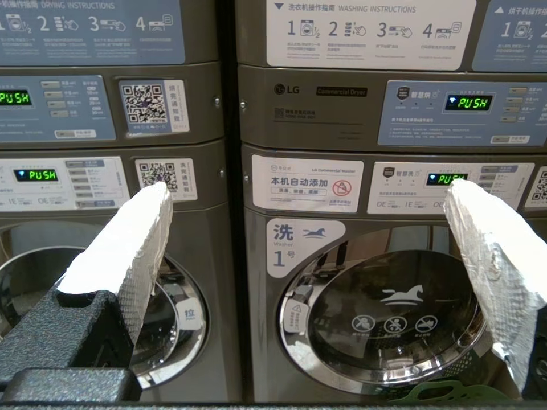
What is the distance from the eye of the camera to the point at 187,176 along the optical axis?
67.8cm

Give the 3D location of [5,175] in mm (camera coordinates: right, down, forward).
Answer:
(-459, -50, 646)

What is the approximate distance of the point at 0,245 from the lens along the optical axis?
73.7 cm

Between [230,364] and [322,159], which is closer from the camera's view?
[322,159]

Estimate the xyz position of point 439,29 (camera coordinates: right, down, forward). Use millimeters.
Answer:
(231, -244, 514)

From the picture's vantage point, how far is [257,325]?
89.7cm

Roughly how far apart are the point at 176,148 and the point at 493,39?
0.51 meters

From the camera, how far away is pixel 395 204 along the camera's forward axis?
26.54 inches

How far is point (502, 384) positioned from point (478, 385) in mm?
86

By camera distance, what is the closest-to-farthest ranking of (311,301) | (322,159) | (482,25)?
(482,25) < (322,159) < (311,301)

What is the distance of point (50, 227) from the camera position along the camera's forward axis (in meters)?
0.72

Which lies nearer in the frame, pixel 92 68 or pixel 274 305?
pixel 92 68

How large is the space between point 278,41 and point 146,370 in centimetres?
84.7

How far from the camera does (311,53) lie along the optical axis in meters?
0.54

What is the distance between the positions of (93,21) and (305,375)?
887mm

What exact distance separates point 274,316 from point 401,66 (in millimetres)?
583

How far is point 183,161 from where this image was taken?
661 millimetres

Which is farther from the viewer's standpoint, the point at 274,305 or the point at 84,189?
the point at 274,305

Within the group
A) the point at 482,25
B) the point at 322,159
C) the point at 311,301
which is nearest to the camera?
the point at 482,25

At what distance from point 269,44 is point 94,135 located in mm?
319

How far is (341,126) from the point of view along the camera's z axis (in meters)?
0.60

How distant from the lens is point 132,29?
0.54 m

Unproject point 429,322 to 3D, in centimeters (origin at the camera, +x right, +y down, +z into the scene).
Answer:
(36.9, 27.7, 86.8)
